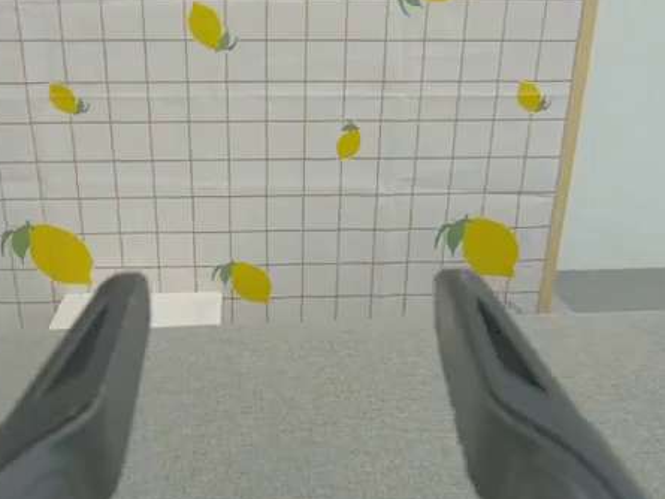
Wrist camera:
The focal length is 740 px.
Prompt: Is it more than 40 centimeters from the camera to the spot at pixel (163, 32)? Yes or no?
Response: Yes

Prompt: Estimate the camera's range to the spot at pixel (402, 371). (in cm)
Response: Around 42.8 centimeters

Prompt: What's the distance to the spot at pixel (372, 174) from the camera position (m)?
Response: Around 0.971 meters

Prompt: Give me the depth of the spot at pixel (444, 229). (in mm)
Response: Around 1017 millimeters

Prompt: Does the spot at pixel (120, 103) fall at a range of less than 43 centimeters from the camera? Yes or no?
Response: No

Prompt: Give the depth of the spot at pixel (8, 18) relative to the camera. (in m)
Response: Around 0.827 meters

